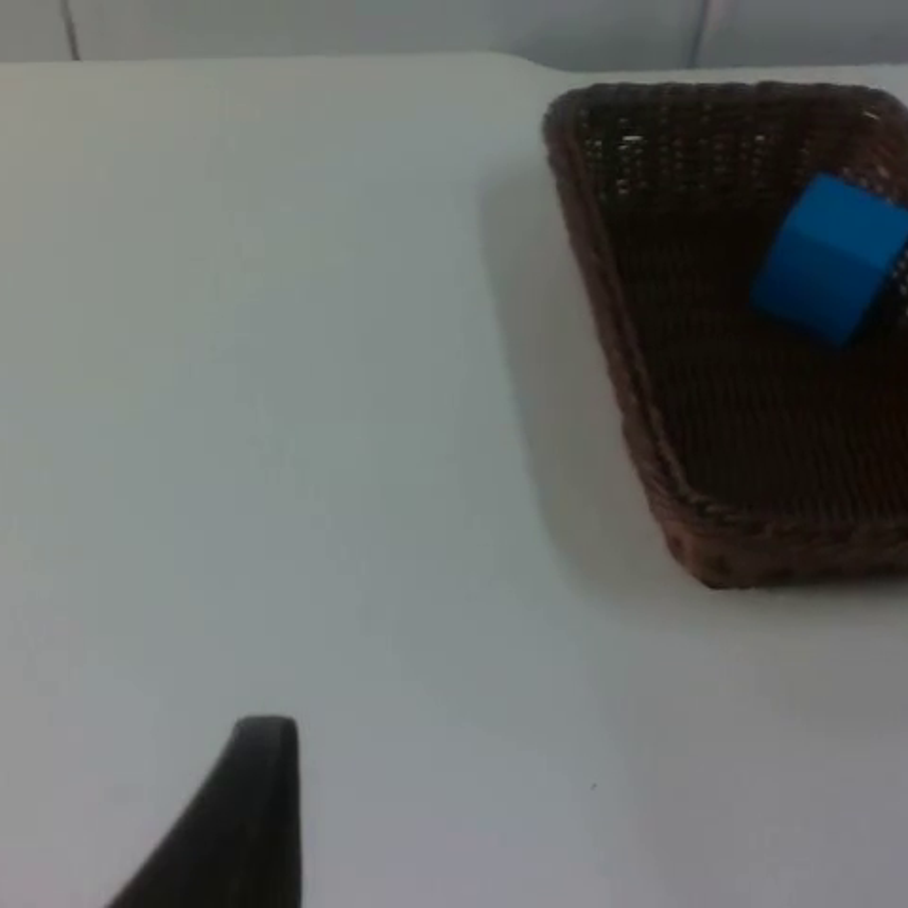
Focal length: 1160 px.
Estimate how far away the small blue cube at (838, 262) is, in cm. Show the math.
Actual size ≈ 4.9 cm
Edges: (780, 233), (882, 284)
Apparent size = √((882 - 780)² + (284 - 233)²) = 114 px
Distance from the camera = focal length · actual size / apparent size = 1160 · 4.9 / 114 = 49.9 cm
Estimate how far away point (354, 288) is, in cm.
59.6
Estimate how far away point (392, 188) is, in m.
0.65
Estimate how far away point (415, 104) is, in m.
0.71
